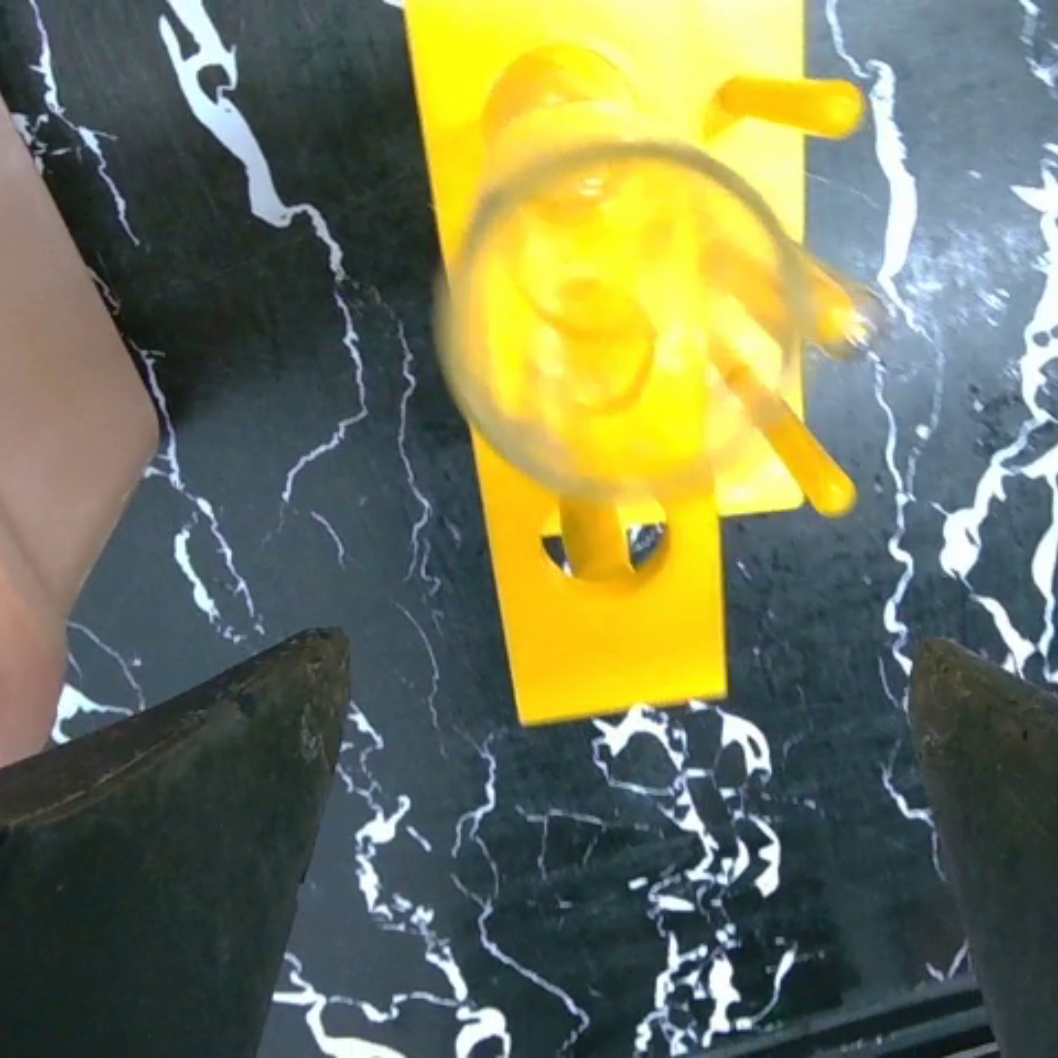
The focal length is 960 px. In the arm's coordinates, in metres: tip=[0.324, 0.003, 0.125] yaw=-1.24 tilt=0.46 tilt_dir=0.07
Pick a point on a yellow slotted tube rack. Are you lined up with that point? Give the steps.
Yellow slotted tube rack: at (627, 596)
Going straight down, the gripper lands at: (613, 601)
Offset right in the image ≈ 0.003 m
Offset up in the image ≈ 0.001 m
Image right, in the arm's axes = (cos(yaw), sin(yaw)) = (cos(-1.24), sin(-1.24)) = (0.325, -0.946)
Image up, in the arm's axes = (-sin(yaw), cos(yaw)) = (0.946, 0.325)
Move = offset right · image right + offset up · image up = 0.003 · (0.325, -0.946) + 0.001 · (0.946, 0.325) = (0.002, -0.003) m
Target = tip + move = (0.324, 0.003) + (0.002, -0.003) = (0.326, 0.000) m
Length of the move = √(0.002² + (-0.003)²) = 0.004 m
Lined up (within 0.02 m)? 0.004 < 0.02, so yes
